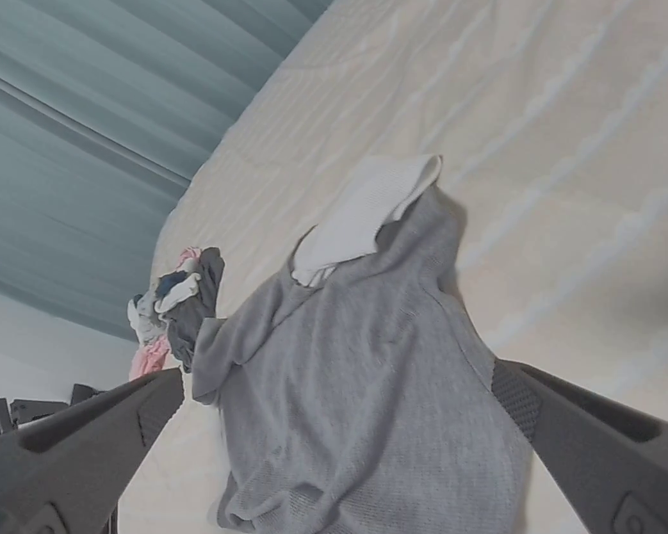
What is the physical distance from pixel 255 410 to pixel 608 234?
454mm

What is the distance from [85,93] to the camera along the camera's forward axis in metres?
1.15

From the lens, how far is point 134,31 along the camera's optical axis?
1.03 meters

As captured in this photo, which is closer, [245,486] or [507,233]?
[507,233]

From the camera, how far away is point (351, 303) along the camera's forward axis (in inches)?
14.69

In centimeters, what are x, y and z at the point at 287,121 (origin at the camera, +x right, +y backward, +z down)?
(-11.9, -78.4, -36.6)

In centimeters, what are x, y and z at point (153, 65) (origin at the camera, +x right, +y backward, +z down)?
(-80.9, -116.7, -85.6)

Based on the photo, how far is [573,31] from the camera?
23.0cm

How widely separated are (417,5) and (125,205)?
175.9 cm

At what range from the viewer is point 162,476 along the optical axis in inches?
25.48

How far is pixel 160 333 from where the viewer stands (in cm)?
79.9

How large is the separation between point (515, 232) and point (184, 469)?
696mm

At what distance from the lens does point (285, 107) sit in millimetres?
843

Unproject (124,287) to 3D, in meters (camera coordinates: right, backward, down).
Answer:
(-1.428, -2.059, 0.185)

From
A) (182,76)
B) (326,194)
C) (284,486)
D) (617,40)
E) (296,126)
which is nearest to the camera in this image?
(617,40)

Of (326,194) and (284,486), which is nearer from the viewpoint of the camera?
(284,486)

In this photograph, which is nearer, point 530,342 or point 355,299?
point 530,342

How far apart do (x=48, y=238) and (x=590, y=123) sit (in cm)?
242.5

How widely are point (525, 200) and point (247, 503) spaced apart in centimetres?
45.7

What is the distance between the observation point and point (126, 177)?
1498 millimetres

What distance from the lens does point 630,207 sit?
0.19 meters

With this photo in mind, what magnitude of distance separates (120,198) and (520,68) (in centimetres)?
189.3

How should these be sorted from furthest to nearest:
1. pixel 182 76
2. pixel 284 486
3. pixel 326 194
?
pixel 182 76, pixel 326 194, pixel 284 486
